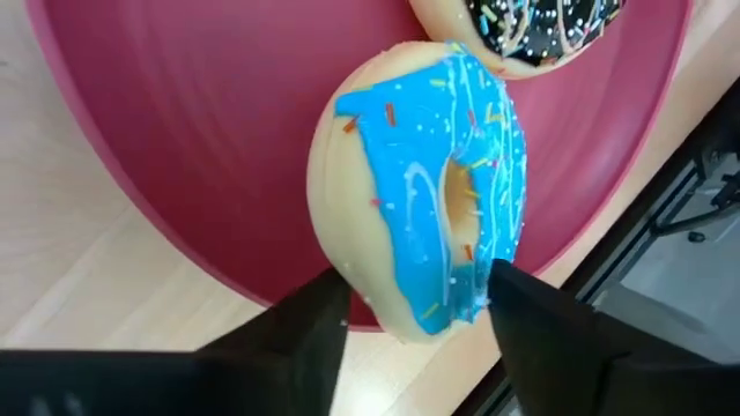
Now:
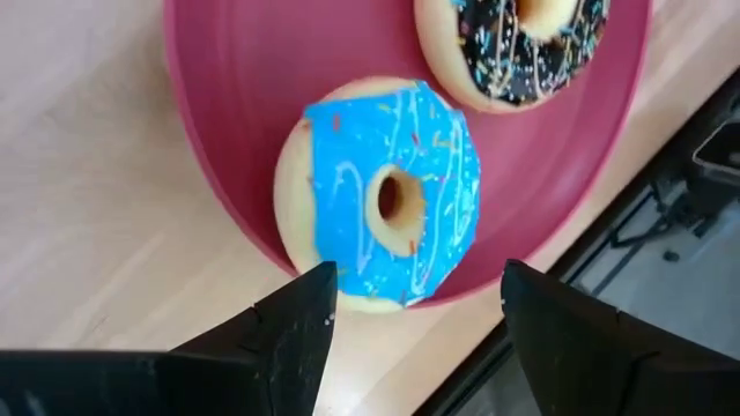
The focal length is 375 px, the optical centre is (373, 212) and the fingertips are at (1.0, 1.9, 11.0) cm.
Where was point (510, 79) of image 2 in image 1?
[527, 28]
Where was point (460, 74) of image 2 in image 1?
[462, 26]
